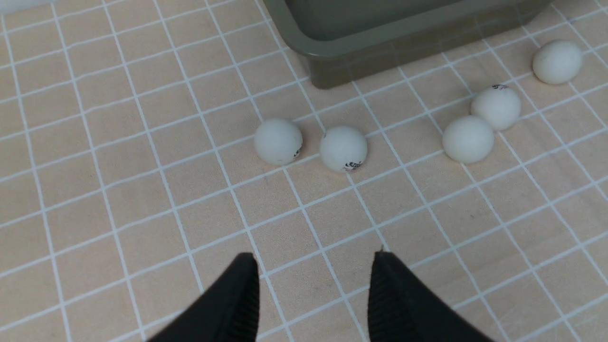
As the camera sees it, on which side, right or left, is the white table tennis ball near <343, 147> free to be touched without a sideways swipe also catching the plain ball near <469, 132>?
left
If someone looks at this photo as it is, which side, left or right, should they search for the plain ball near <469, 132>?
right
